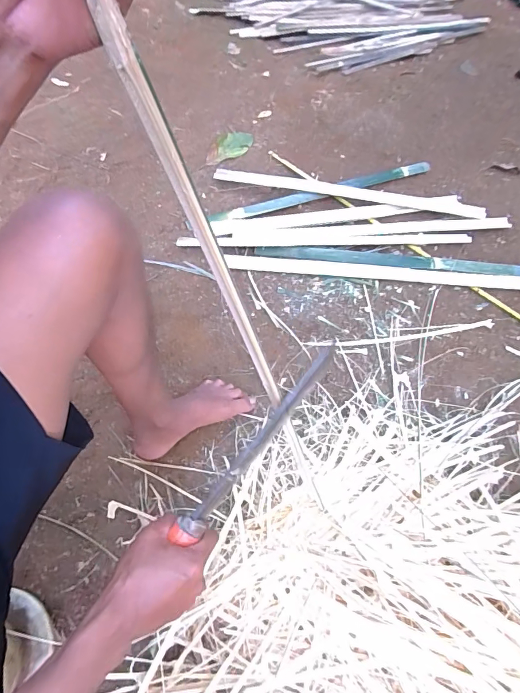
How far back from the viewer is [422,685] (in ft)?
1.700

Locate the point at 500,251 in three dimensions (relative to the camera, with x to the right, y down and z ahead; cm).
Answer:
(60.9, -24.1, 99.9)

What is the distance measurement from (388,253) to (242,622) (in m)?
0.829

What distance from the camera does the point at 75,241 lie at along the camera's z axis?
33.0cm

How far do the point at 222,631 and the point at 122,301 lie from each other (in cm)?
47.6

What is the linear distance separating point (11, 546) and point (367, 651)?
18.46 inches

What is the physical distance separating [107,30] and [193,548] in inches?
16.48

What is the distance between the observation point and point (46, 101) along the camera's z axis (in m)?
1.363

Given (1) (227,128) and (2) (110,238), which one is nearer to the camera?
(2) (110,238)

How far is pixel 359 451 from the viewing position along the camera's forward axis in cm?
70.0

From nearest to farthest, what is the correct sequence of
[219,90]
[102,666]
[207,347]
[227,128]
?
[102,666], [207,347], [227,128], [219,90]

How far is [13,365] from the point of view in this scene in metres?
0.334

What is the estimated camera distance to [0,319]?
32.2 centimetres

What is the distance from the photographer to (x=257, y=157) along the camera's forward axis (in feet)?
3.942

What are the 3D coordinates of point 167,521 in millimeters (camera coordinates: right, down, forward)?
(-98, 185, 408)

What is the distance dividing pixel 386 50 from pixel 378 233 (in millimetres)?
1033

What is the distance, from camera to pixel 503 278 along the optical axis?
0.928 meters

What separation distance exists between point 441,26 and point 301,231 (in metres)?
1.406

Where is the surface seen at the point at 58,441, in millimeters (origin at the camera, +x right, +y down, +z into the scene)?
(-208, 97, 392)

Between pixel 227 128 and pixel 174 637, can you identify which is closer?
pixel 174 637

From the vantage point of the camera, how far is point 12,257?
12.45 inches

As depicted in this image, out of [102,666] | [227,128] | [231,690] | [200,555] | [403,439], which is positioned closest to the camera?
[102,666]

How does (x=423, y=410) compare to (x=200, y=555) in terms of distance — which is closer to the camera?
(x=200, y=555)
